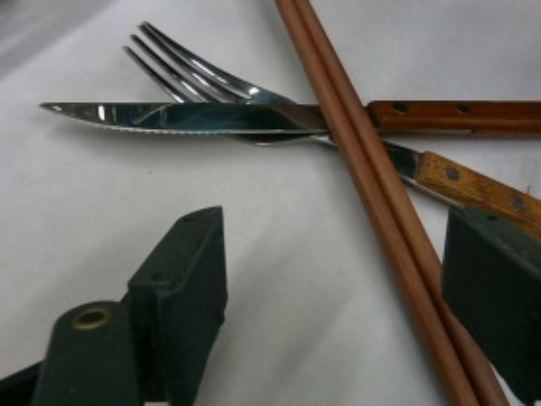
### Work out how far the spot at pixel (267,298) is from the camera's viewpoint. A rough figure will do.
About 13 cm.

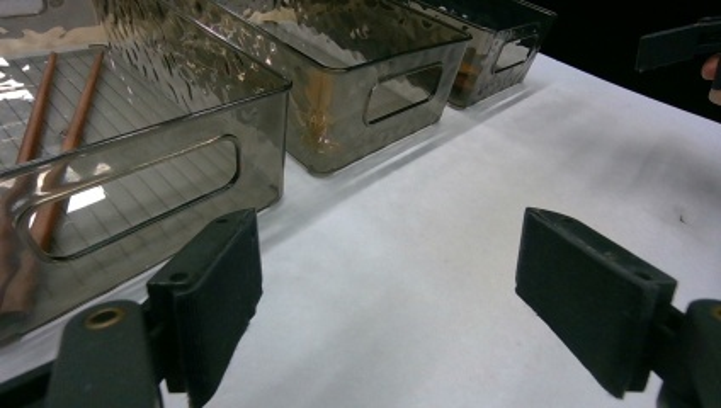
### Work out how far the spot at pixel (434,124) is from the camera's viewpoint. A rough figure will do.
About 33 cm.

